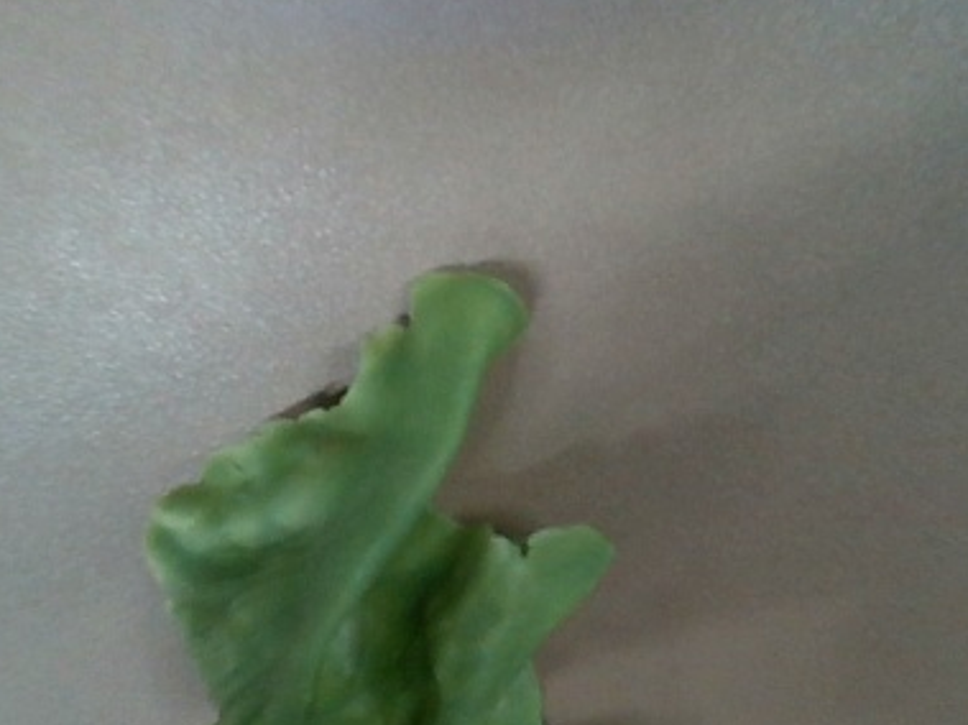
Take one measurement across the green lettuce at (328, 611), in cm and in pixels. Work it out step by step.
Actual size ≈ 5.7 cm
Opposite edges: (168, 597), (550, 632)
Apparent size = √((550 - 168)² + (632 - 597)²) = 384 px
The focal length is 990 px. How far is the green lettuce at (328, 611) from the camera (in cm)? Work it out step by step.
Distance = focal length · actual size / apparent size = 990 · 5.7 / 384 = 14.7 cm
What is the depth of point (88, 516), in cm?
16.8
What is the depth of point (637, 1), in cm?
14.2
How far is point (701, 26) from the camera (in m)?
0.143
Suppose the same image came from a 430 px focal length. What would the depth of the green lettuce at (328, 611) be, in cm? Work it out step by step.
Distance = focal length · actual size / apparent size = 430 · 5.7 / 384 = 6.4 cm
